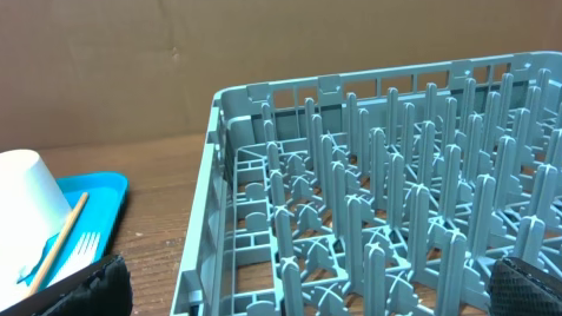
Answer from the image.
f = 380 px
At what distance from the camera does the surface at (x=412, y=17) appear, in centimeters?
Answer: 56.1 cm
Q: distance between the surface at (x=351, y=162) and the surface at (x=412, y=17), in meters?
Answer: 0.250 m
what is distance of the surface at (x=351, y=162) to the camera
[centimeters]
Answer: 51.2 cm
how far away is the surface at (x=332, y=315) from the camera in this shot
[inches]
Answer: 11.4 in
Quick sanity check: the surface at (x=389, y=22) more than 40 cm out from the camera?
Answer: Yep
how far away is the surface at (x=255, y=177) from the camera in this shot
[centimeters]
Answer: 48.2 cm
